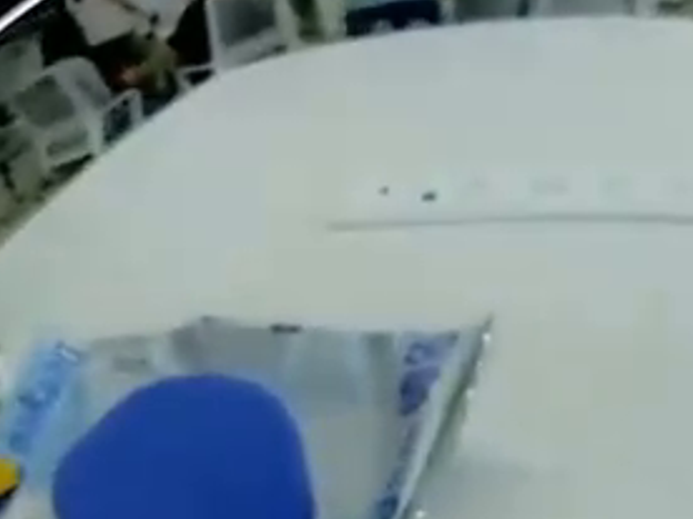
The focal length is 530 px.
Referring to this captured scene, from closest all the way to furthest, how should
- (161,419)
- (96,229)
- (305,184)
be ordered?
(161,419) < (305,184) < (96,229)

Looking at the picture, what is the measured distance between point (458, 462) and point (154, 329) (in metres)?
0.192

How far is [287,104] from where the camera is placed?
60.1cm

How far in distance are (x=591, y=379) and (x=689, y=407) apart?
0.130ft

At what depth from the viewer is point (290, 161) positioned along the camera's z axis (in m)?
0.440

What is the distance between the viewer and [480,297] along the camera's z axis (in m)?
0.236

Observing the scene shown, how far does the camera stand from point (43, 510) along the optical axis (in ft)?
0.540

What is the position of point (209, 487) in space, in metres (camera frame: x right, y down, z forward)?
(-0.041, 0.066, 0.142)

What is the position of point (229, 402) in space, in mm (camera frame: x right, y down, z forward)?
(-38, 46, 166)

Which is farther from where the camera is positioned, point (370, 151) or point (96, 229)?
point (96, 229)

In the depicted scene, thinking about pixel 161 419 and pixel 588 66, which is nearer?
pixel 161 419

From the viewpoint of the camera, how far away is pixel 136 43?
2.903 metres

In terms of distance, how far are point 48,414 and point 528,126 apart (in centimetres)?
36.7

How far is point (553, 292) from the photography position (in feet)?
0.741

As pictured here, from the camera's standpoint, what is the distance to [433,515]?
154mm

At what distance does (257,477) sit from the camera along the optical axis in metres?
0.140

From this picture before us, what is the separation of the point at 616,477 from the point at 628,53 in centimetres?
52.3

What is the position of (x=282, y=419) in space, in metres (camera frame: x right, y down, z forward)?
(-0.020, 0.048, 0.154)

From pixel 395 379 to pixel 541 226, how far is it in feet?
0.522

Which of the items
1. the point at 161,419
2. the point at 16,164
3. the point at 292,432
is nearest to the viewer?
the point at 292,432

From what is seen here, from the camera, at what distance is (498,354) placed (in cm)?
20.4

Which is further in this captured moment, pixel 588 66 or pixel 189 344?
pixel 588 66
